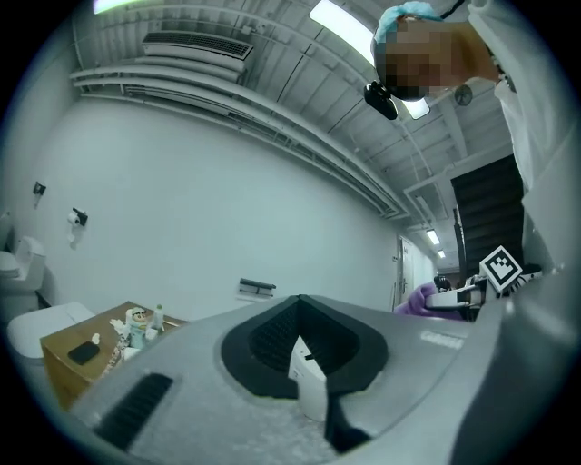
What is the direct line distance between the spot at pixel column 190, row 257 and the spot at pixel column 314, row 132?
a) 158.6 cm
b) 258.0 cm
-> a) 158.6 cm
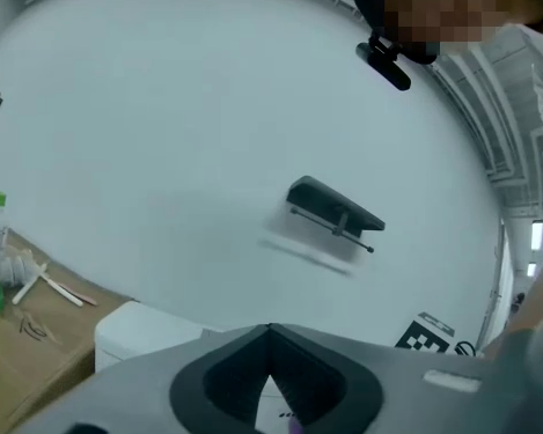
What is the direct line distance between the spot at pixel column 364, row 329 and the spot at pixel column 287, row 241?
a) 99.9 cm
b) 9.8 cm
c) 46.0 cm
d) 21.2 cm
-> c) 46.0 cm
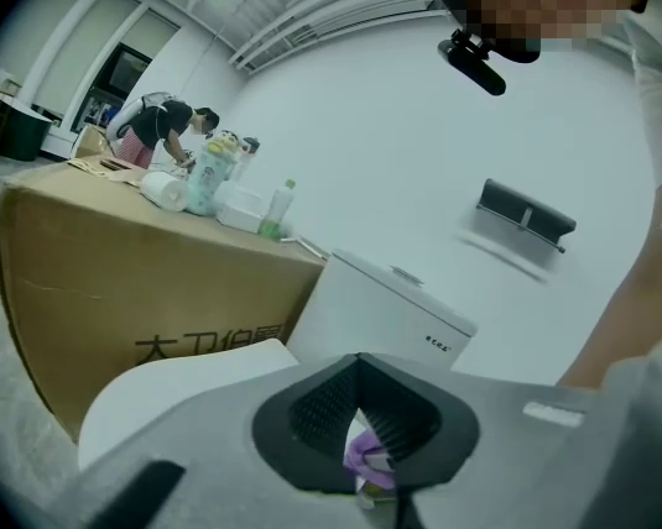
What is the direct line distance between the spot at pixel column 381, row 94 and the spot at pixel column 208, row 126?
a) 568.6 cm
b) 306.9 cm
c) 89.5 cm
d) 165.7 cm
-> d) 165.7 cm
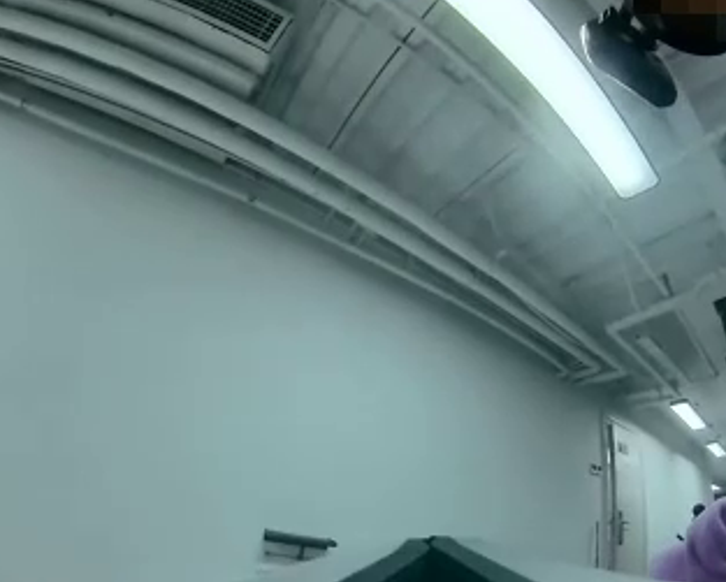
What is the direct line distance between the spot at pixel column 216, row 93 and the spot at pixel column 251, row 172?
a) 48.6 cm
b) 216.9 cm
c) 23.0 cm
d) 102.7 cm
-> a) 48.6 cm
